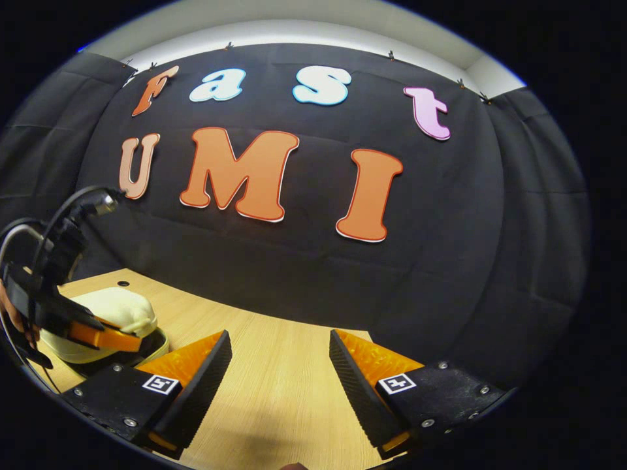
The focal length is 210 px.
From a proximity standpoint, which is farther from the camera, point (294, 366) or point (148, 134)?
point (148, 134)

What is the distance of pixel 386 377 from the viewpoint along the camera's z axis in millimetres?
78

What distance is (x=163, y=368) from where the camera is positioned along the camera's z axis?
0.068 meters

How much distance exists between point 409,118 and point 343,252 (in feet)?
1.776

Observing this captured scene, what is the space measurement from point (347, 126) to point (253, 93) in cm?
32.9

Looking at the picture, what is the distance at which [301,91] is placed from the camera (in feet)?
1.709

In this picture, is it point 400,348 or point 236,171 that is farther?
point 400,348

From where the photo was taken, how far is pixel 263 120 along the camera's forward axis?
537 millimetres

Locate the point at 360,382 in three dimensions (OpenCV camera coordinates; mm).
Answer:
(27, 80, 77)

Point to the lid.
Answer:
(110, 310)

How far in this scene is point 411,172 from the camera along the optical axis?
0.566 meters

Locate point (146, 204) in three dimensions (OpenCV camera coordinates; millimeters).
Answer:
(-593, -133, 579)

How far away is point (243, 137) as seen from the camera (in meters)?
0.544

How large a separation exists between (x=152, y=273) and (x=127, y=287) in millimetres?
134

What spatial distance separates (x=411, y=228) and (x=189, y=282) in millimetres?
779

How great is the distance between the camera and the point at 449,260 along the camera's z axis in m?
0.609

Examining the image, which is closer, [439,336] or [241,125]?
[241,125]

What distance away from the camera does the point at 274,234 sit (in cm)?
60.1
